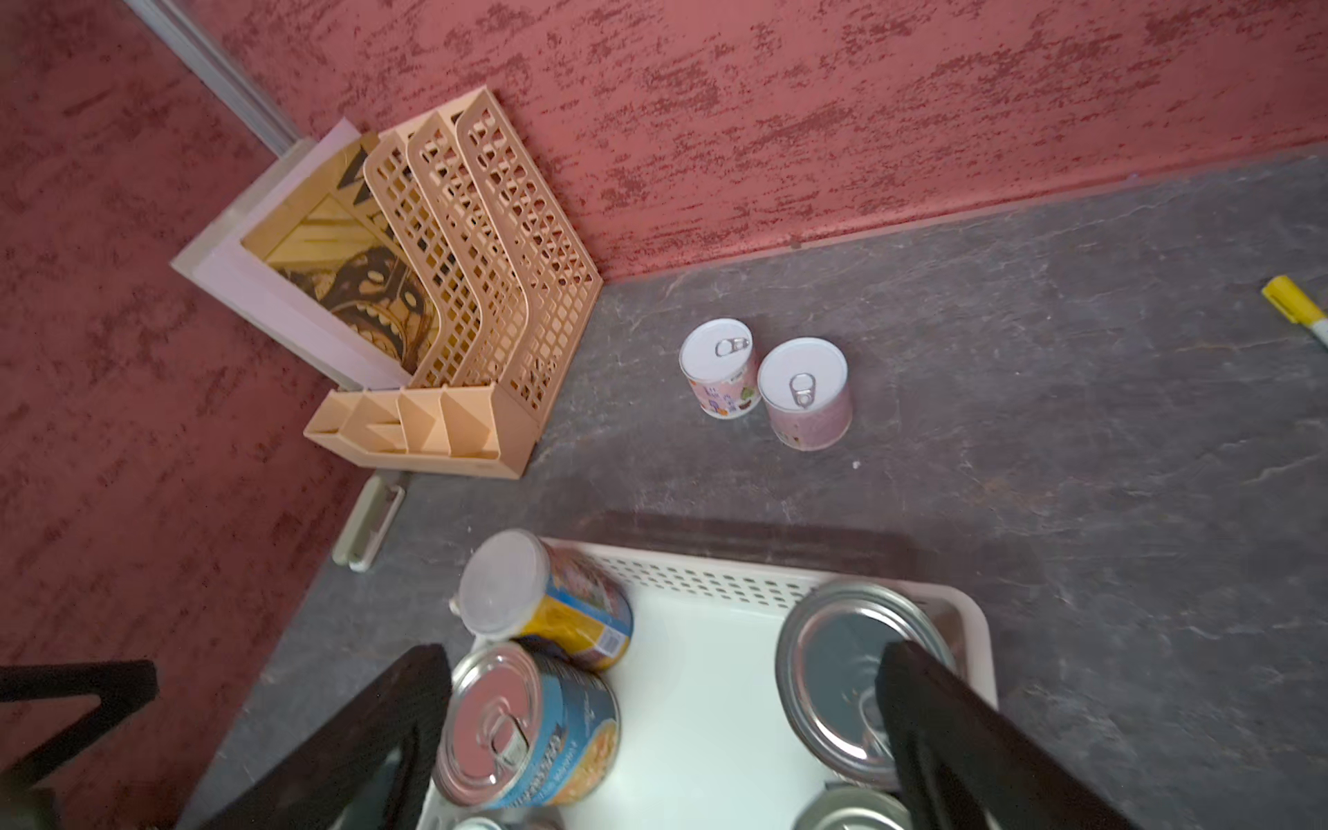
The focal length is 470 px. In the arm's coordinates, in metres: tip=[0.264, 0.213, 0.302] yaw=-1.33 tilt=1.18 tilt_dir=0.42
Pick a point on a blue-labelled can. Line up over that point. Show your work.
Blue-labelled can: pixel (532, 726)
Going straight down, the gripper lands at: (812, 754)
Error right in the picture ~ -0.165 m
Error up in the picture ~ 0.017 m
Picture right, in the arm's axes = (cos(yaw), sin(yaw)) = (cos(-1.33), sin(-1.33)) = (0.238, -0.971)
Picture up, in the arm's axes = (-sin(yaw), cos(yaw)) = (0.971, 0.238)
Move = error right * picture right + error up * picture up = -0.165 * (0.238, -0.971) + 0.017 * (0.971, 0.238) = (-0.023, 0.164) m
Target = tip + move = (0.264, 0.213) + (-0.023, 0.164) = (0.241, 0.377) m
Distance to move = sqrt((-0.023)**2 + 0.164**2) = 0.166 m
Already lined up (within 0.02 m)? 0.166 >= 0.02, so no
